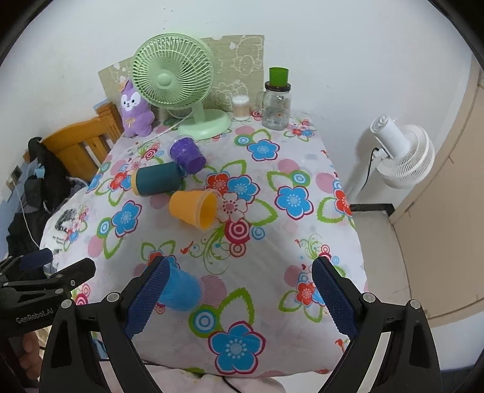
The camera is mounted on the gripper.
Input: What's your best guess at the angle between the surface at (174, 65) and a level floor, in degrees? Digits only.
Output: 80
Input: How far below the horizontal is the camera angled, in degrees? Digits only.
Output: 52
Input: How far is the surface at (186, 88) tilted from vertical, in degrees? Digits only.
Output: 16
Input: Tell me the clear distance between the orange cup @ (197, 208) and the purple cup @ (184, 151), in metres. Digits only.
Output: 0.085
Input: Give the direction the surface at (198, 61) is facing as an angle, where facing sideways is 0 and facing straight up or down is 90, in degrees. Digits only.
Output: 4
